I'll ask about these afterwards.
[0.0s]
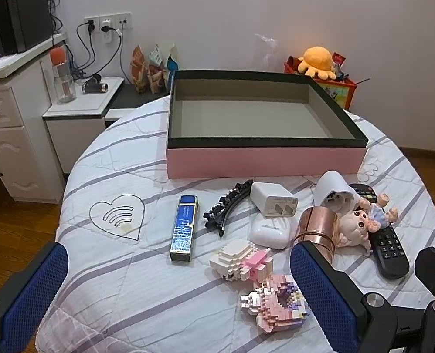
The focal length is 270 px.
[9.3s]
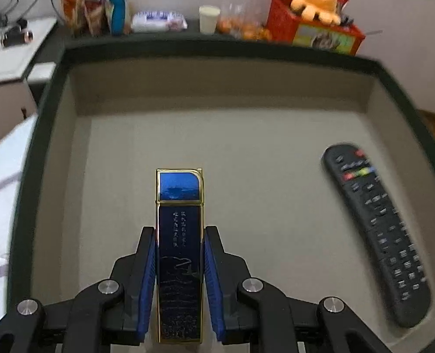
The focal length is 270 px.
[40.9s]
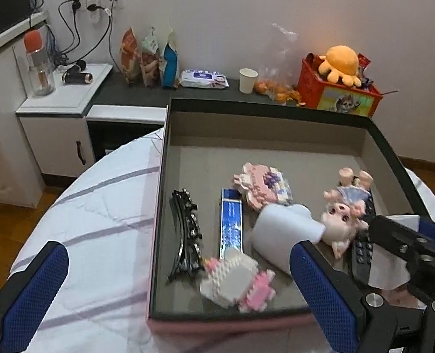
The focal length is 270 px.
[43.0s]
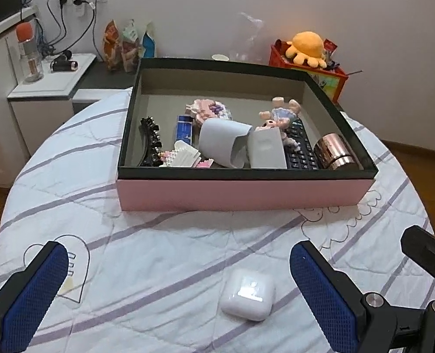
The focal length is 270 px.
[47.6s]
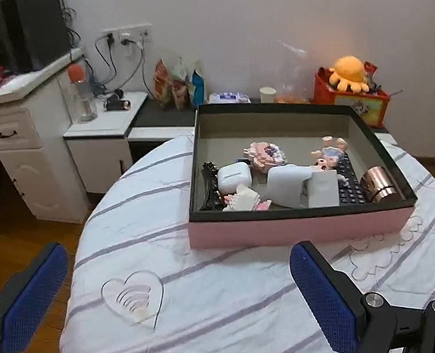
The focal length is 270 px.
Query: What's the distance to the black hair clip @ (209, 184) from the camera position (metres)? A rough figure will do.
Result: 0.36 m
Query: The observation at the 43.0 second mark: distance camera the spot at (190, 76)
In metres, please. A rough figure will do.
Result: 0.40 m
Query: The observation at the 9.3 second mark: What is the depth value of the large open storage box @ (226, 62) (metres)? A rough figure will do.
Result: 0.19 m
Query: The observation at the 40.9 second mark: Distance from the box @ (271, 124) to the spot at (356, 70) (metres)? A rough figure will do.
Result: 0.87 m
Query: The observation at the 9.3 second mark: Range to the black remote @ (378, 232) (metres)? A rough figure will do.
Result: 0.16 m
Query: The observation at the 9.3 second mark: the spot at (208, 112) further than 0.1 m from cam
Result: yes
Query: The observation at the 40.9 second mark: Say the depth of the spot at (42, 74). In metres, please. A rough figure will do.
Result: 0.81 m
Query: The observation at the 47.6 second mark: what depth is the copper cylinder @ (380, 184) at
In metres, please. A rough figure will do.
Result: 0.31 m
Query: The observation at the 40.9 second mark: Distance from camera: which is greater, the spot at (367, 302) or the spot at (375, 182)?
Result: the spot at (375, 182)
